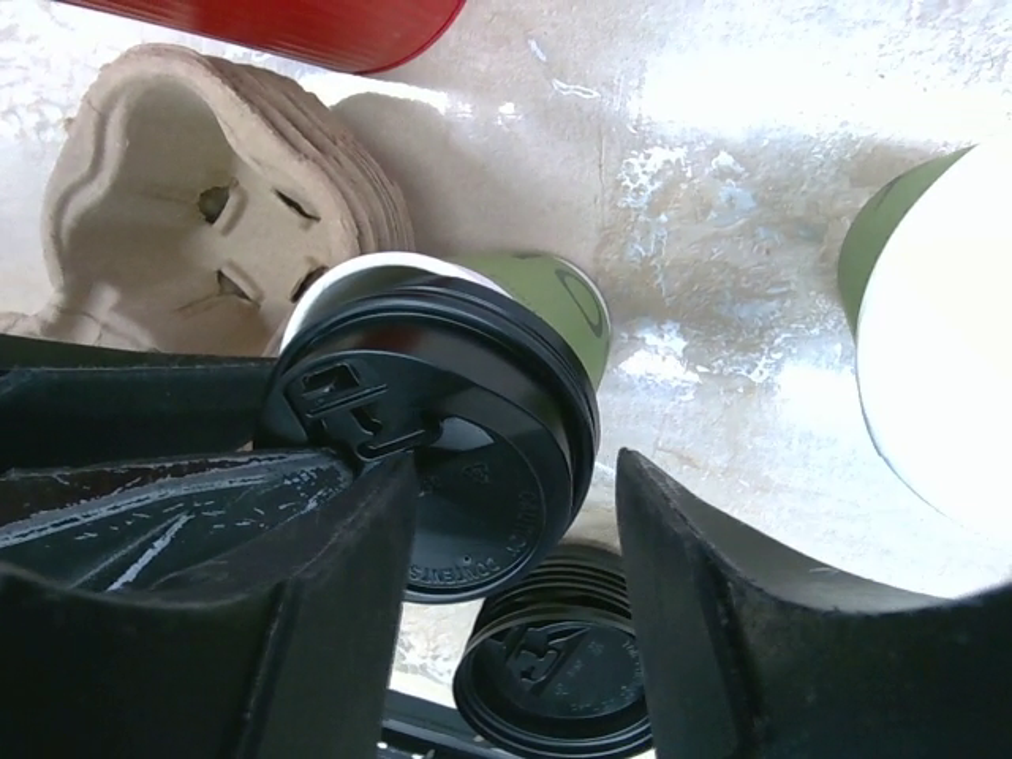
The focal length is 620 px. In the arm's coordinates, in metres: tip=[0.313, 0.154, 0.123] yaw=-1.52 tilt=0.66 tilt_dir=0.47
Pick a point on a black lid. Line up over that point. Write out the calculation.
Black lid: pixel (434, 367)
Where the gripper would land: (512, 464)
Offset right in the picture ~ -0.013 m
Offset up in the picture ~ 0.026 m
Picture right, in the arm's axes = (cos(yaw), sin(yaw)) = (cos(-1.52), sin(-1.52)) = (0.051, -0.999)
Picture up, in the arm's axes = (-sin(yaw), cos(yaw)) = (0.999, 0.051)
Move = offset right * picture right + offset up * picture up = -0.013 * (0.051, -0.999) + 0.026 * (0.999, 0.051) = (0.025, 0.014) m
Target = tip + move = (0.313, 0.154) + (0.025, 0.014) = (0.338, 0.168) m
Length of the move = sqrt(0.025**2 + 0.014**2) = 0.029 m
Lined up before the move (within 0.02 m)? 0.029 >= 0.02, so no
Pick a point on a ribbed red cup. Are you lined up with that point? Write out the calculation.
Ribbed red cup: pixel (342, 35)
Where the gripper would land: (512, 464)
Offset right in the picture ~ -0.075 m
Offset up in the picture ~ 0.112 m
Picture right, in the arm's axes = (cos(yaw), sin(yaw)) = (cos(-1.52), sin(-1.52)) = (0.051, -0.999)
Picture up, in the arm's axes = (-sin(yaw), cos(yaw)) = (0.999, 0.051)
Move = offset right * picture right + offset up * picture up = -0.075 * (0.051, -0.999) + 0.112 * (0.999, 0.051) = (0.108, 0.081) m
Target = tip + move = (0.313, 0.154) + (0.108, 0.081) = (0.421, 0.235) m
Length of the move = sqrt(0.108**2 + 0.081**2) = 0.135 m
Lined up (within 0.02 m)? 0.135 >= 0.02, so no
